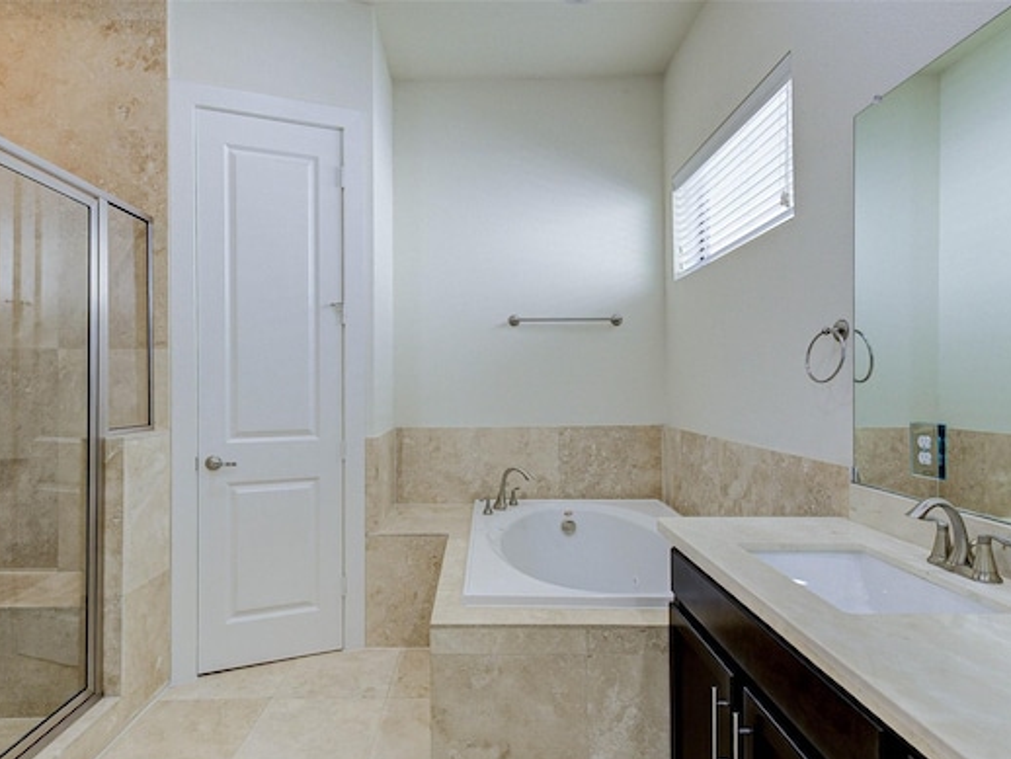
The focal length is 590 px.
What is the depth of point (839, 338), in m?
1.641
